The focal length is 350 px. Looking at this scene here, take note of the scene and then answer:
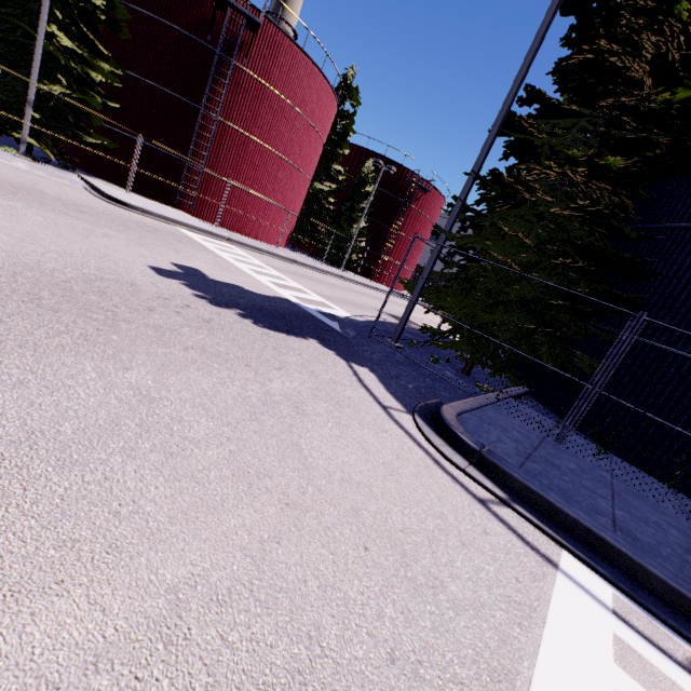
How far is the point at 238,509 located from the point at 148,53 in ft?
86.0

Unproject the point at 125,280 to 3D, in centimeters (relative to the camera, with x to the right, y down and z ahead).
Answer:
(-411, -122, 647)

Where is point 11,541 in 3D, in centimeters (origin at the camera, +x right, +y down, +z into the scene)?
(-182, 107, 188)

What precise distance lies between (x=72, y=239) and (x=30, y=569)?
794 cm

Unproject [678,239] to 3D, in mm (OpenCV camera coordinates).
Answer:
(8790, -2806, 9117)

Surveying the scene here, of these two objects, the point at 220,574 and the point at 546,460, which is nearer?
the point at 220,574

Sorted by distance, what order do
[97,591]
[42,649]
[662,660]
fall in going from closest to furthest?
[42,649]
[97,591]
[662,660]

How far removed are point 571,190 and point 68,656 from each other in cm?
1176

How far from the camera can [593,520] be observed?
14.5 feet

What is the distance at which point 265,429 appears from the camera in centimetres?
384

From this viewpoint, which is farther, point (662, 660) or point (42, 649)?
point (662, 660)

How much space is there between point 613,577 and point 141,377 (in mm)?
5658

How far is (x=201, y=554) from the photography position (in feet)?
7.36

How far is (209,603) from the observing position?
200 cm

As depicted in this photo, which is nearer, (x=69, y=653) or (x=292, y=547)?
(x=69, y=653)

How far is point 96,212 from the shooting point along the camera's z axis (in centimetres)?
1138

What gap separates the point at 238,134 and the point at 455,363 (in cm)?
2015

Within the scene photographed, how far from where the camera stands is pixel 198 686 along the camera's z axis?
165cm

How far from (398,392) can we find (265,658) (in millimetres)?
5347

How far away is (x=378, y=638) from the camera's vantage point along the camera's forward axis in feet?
7.24

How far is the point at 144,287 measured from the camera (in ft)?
21.3

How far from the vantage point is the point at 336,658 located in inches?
78.8

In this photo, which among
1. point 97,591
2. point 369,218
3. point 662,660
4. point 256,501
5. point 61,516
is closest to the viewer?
point 97,591
